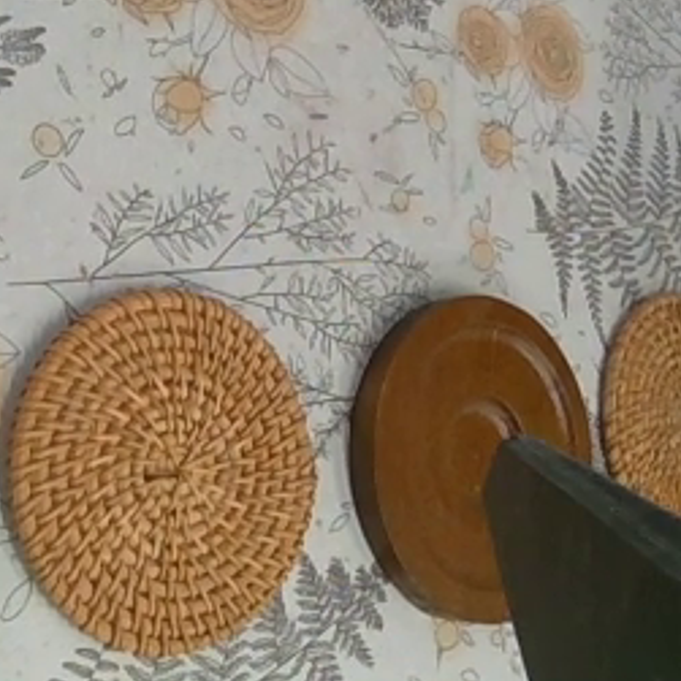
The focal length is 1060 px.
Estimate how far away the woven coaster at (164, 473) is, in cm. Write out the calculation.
Actual size ≈ 9.7 cm
Edges: (117, 300), (203, 644)
Size in pixels = √((203 - 117)² + (644 - 300)²) = 355 px
Distance = focal length · actual size / size in pixels = 1060 · 9.7 / 355 = 29.0 cm
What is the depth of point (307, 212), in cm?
33.4
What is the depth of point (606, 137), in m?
0.431
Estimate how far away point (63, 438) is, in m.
0.269
